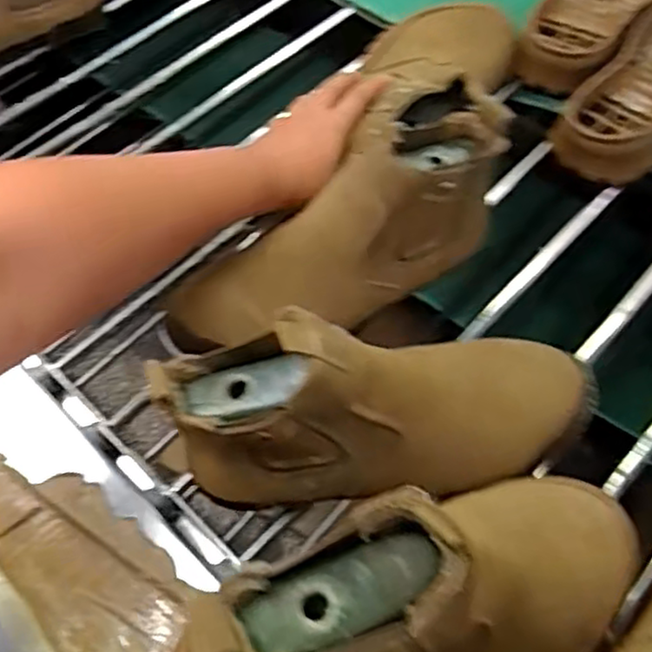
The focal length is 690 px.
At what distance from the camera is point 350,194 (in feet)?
1.546

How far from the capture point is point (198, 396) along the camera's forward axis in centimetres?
39.6

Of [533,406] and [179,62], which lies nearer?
[533,406]

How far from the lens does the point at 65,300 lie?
0.349 m

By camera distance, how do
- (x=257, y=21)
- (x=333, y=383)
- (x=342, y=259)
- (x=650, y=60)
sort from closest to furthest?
(x=333, y=383), (x=342, y=259), (x=650, y=60), (x=257, y=21)

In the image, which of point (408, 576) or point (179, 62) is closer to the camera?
point (408, 576)

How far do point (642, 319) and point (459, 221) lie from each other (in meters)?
0.547

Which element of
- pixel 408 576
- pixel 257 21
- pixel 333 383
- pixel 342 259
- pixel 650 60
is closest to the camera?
pixel 408 576

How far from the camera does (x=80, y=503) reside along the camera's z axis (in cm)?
43.9

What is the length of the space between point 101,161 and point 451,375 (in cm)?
24.2

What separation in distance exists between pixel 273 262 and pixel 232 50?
1.217 ft

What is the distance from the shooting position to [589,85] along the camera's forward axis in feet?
2.084

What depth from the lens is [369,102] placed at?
0.543 metres

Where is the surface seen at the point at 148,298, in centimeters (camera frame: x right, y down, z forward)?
(-14.6, -2.3, 57.0)

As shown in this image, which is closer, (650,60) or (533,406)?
(533,406)

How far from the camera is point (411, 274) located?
1.727ft

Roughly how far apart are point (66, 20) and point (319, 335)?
22.23 inches

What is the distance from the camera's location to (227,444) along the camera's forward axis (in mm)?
418

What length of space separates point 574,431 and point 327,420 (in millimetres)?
563

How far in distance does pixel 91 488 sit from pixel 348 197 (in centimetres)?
25.5

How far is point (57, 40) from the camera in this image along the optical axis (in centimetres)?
74.4

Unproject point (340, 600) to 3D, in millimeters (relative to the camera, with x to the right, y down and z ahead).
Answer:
(6, 113, 291)

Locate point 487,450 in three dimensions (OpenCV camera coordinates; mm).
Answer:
(98, 75, 427)
